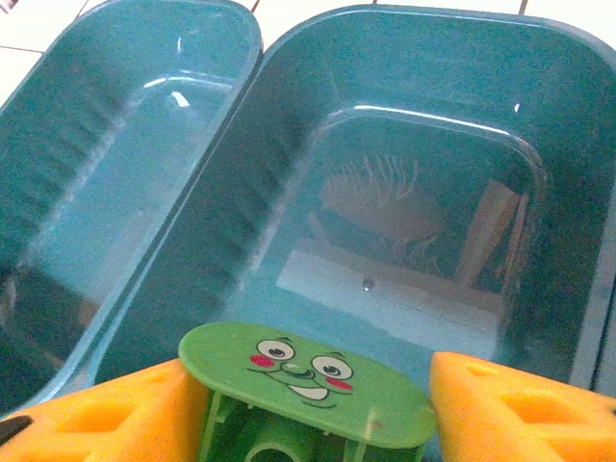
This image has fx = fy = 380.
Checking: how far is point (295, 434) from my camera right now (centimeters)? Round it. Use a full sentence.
The camera is separated from point (295, 434) by 7 centimeters.

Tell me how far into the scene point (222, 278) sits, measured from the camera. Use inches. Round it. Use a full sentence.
The estimated depth of point (222, 278) from the camera is 8 inches.

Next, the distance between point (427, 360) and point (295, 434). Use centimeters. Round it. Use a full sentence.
Measured in 3D, the distance from point (427, 360) to point (295, 434) is 12 centimeters.

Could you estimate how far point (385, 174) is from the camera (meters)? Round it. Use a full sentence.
Point (385, 174) appears at a camera distance of 0.22 meters.

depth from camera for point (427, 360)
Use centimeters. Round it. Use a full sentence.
In this image, the depth of point (427, 360) is roughly 18 centimeters.

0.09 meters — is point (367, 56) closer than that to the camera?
No

